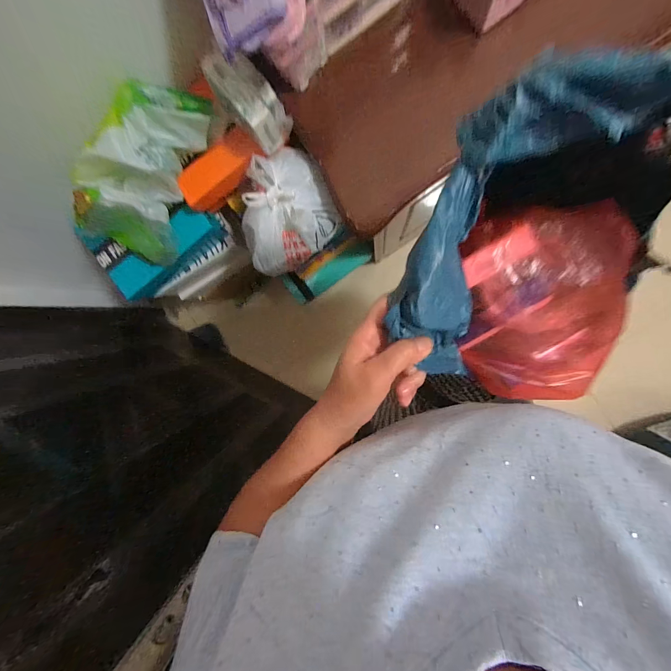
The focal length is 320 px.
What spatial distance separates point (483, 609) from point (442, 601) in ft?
0.067

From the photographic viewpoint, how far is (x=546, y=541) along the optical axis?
6.84 inches

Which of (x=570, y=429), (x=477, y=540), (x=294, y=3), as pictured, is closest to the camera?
(x=477, y=540)

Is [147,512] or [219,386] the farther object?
[219,386]

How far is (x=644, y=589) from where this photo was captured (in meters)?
0.141

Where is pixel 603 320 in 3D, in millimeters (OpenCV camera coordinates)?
(242, -13, 285)

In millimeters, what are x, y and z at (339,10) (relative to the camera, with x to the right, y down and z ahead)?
(6, -553, 537)

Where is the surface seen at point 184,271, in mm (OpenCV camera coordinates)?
(-426, -182, 893)

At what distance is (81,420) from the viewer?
2.459 feet

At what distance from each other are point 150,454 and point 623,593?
0.967 m

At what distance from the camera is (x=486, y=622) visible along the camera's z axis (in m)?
0.150

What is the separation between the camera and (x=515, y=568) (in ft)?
0.556

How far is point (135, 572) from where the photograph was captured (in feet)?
2.425

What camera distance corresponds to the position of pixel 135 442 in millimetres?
827

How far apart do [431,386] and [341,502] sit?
0.249m

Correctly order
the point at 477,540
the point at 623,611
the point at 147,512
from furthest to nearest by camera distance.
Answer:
the point at 147,512
the point at 477,540
the point at 623,611

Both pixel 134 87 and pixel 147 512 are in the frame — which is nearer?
pixel 134 87

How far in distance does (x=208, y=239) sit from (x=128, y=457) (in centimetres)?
59.8

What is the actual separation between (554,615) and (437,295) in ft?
0.620

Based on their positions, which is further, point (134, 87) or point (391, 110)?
point (391, 110)

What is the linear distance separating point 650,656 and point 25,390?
34.50 inches

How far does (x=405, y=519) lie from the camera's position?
0.686 feet

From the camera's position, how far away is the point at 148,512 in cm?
80.9
